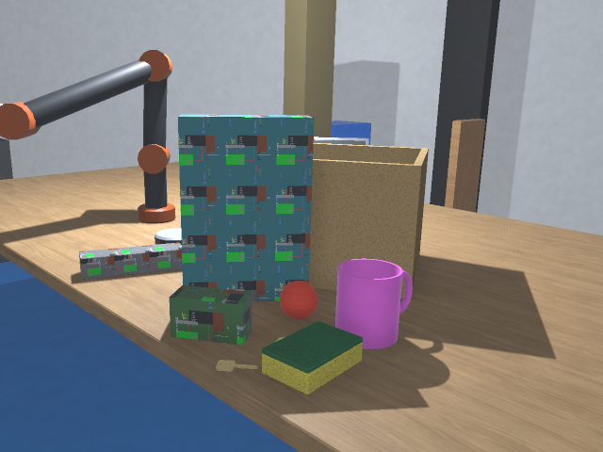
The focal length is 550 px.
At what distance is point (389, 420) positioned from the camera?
0.580 m

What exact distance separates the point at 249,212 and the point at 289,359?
0.919 feet

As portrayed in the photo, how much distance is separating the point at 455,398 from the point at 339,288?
202mm

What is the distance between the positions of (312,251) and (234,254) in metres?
0.147

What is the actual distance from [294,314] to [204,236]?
183 millimetres

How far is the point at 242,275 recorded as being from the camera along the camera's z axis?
864 millimetres

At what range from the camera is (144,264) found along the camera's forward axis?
988mm

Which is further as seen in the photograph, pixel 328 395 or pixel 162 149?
pixel 162 149

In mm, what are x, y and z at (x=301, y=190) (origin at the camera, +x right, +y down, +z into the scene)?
(-1, -54, 845)

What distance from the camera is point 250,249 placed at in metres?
0.855

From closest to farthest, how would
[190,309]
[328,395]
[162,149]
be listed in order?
[328,395], [190,309], [162,149]

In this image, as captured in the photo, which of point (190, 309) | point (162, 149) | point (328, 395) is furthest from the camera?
point (162, 149)

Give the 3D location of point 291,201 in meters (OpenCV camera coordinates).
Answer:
(-0.015, -0.037, 0.847)

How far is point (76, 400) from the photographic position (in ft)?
5.842

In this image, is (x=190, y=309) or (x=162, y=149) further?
(x=162, y=149)

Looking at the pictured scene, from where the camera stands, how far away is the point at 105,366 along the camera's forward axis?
78.76 inches

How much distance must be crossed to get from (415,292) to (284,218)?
0.881 ft

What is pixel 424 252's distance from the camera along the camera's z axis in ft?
3.830

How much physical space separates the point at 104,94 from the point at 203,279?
1.874 ft

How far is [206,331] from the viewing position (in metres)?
0.735

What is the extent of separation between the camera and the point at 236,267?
859 millimetres

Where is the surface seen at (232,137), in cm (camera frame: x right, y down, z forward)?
(-10.2, -13.0, 80.8)
